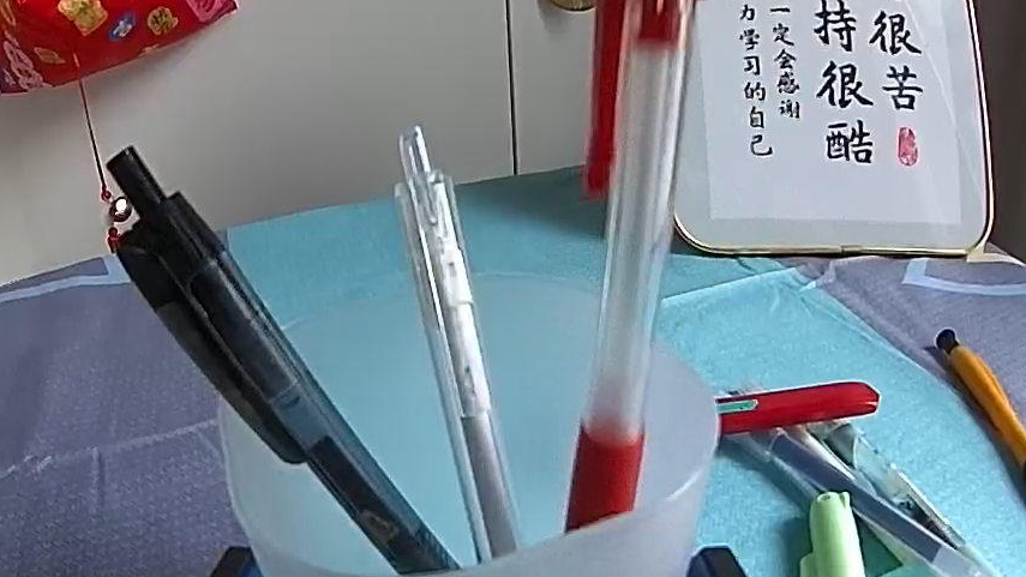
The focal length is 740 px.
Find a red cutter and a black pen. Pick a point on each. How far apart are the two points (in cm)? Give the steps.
Red cutter: pixel (795, 407), depth ≈ 22.2 cm
Black pen: pixel (269, 382), depth ≈ 10.8 cm
Gap in the image plane ≈ 13.2 cm
Depth gap = 22.2 - 10.8 = 11.4 cm
Distance = √(gap in the image plane² + depth gap²) = √(13.2² + 11.4²) = 17.4 cm
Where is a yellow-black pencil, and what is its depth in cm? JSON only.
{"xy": [1017, 455], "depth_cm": 21.0}
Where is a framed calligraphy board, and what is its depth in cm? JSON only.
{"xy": [831, 70], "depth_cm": 32.3}
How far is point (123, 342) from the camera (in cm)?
30.6
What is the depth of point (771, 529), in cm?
20.2
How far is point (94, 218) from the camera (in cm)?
56.5
